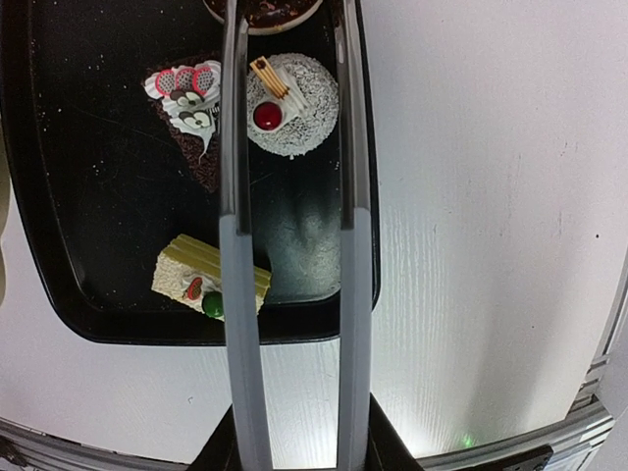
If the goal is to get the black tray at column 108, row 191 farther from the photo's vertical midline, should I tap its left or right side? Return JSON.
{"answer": "right"}
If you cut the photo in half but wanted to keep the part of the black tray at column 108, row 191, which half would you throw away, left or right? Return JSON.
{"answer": "right"}
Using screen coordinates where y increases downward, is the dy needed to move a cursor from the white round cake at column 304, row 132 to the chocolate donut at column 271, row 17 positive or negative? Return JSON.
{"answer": "negative"}
